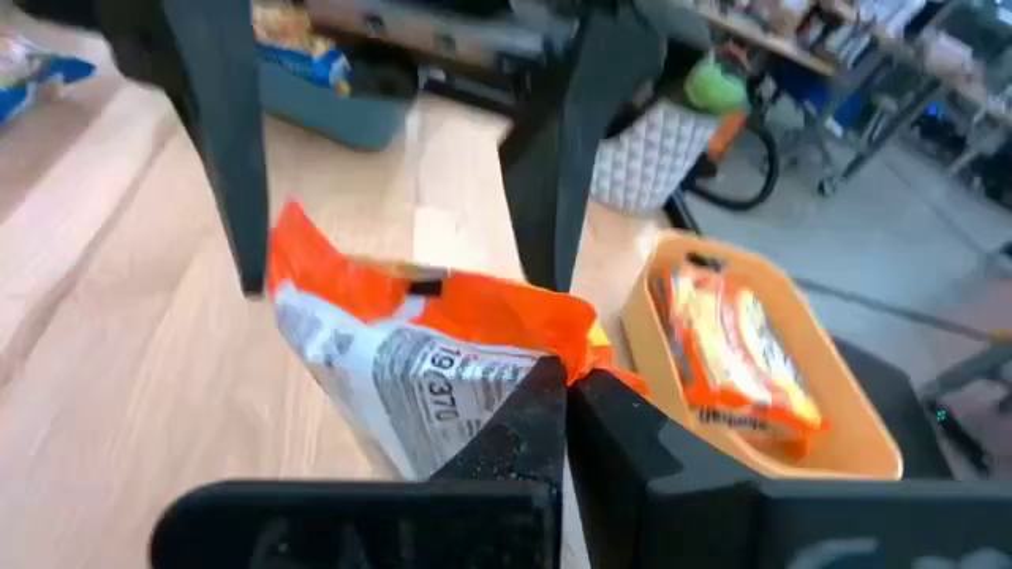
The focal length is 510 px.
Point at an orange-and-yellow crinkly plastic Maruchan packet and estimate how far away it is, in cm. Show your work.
Position in the image: (743, 384)
Edges: (676, 267), (776, 448)
Apparent size = sqrt((776 - 676)**2 + (448 - 267)**2) = 207 px
Real size ~ 14.4 cm
Depth = focal length * real size / apparent size = 510 * 14.4 / 207 = 35.5 cm
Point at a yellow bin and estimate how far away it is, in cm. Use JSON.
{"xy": [856, 452], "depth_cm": 33.2}
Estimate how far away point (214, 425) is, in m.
0.25
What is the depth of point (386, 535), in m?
0.04
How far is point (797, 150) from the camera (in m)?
3.42
